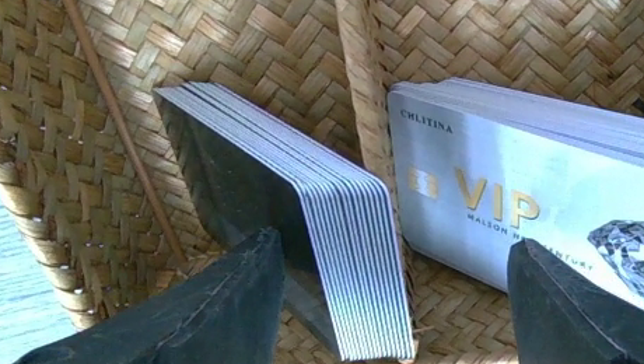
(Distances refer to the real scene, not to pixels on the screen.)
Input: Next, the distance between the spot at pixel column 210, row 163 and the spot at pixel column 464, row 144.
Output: 6.9 centimetres
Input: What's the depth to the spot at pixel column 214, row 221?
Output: 19.4 centimetres
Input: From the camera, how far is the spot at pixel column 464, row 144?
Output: 15.9 centimetres
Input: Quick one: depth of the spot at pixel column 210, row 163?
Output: 17.2 centimetres
